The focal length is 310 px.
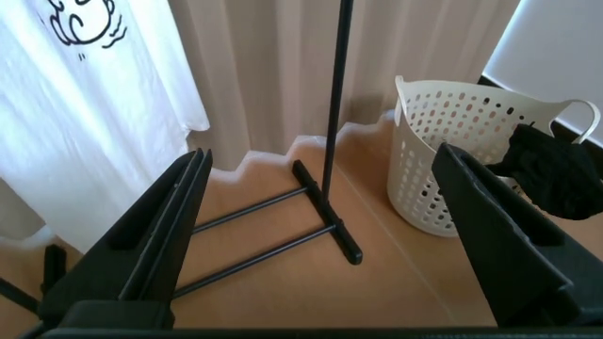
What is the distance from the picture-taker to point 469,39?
1.198 m

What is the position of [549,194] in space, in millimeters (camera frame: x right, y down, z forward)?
(523, 55, 636)

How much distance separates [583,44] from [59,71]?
4.789 feet

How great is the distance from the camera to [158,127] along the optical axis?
0.595 metres

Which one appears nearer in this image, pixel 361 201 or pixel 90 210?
pixel 90 210

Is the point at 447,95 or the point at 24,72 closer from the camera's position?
the point at 24,72

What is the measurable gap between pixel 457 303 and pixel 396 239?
22.6 cm

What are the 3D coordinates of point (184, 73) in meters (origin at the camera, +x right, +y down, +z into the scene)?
(-0.243, -0.199, 0.646)

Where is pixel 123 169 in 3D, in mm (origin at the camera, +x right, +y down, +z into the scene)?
(-253, 1, 440)

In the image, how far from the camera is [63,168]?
1.036ft

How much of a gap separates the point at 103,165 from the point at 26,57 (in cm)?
13.8

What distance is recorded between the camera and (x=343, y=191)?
1.055 metres

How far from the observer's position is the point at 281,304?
0.796 meters

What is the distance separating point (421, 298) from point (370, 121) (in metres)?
0.700

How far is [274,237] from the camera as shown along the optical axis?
0.927 meters

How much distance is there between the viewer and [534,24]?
3.796 feet

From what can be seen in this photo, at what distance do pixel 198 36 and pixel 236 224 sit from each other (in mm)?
543

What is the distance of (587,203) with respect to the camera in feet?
2.112

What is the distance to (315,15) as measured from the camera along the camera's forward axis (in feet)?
2.813

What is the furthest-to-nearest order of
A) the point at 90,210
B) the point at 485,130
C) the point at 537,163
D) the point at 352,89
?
the point at 352,89 → the point at 485,130 → the point at 537,163 → the point at 90,210

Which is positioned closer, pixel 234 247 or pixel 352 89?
pixel 234 247

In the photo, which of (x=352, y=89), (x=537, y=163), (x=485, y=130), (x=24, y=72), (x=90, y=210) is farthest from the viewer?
(x=352, y=89)

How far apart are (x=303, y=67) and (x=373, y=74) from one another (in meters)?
0.270
